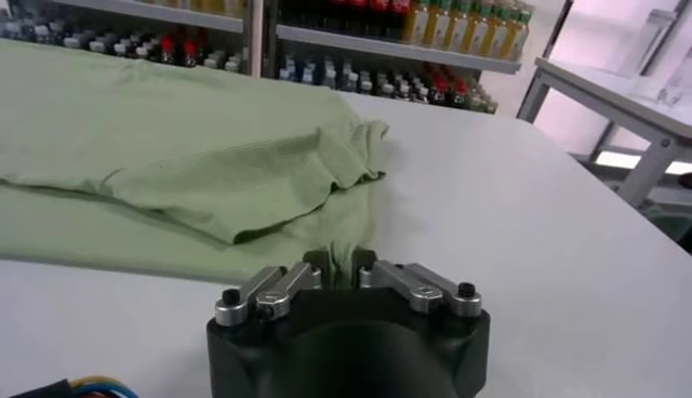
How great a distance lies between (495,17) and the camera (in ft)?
4.07

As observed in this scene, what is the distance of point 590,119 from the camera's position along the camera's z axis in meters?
2.27

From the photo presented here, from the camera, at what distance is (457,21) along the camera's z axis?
4.001 ft
